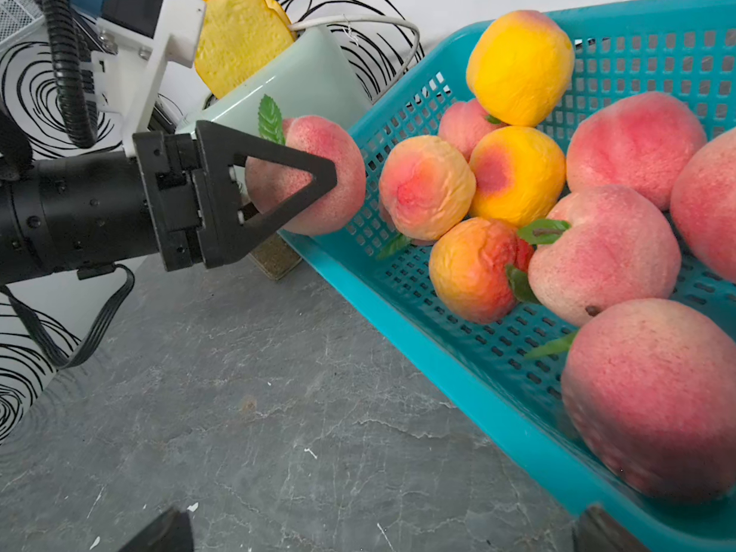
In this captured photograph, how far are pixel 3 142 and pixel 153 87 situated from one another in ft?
0.227

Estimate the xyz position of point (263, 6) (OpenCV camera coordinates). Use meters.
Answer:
(-0.110, -0.265, 0.412)

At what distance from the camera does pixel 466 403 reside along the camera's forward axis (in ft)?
0.502

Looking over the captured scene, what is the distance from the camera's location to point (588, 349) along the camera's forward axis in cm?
17.6

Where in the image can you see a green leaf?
(271, 120)

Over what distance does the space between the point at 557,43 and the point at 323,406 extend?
0.304 meters

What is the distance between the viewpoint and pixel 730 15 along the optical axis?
0.208m

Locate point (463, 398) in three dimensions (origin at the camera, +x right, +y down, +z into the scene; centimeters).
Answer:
(3.7, 4.4, 15.5)

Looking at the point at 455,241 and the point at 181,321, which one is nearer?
the point at 455,241

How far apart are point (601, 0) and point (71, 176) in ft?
1.823

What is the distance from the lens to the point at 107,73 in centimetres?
21.3

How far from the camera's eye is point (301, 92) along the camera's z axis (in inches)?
17.75

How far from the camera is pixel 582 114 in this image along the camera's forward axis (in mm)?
316

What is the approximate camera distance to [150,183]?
7.64 inches

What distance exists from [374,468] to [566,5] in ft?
1.736

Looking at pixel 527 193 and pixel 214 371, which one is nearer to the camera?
pixel 527 193

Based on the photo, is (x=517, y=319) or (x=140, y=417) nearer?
(x=517, y=319)

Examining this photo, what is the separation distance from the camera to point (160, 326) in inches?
22.70
